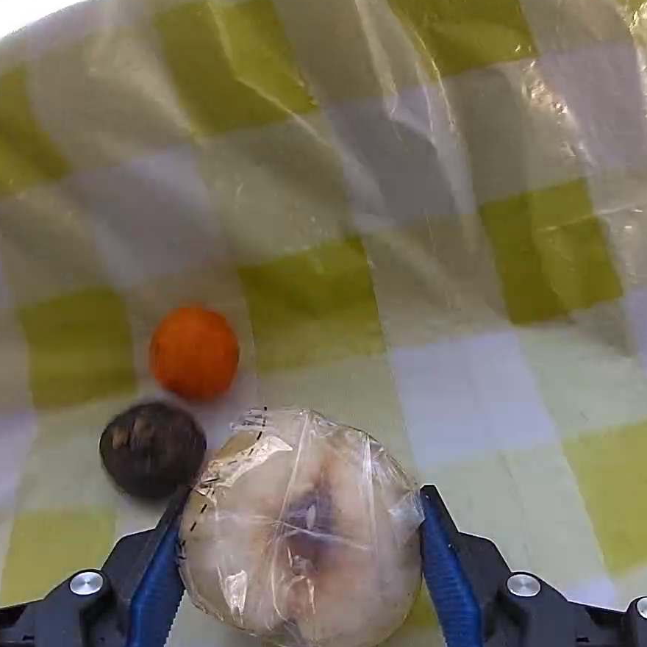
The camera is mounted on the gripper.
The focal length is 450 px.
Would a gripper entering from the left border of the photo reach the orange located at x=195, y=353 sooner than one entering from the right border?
Yes

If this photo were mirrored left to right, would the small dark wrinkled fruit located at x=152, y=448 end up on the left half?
No

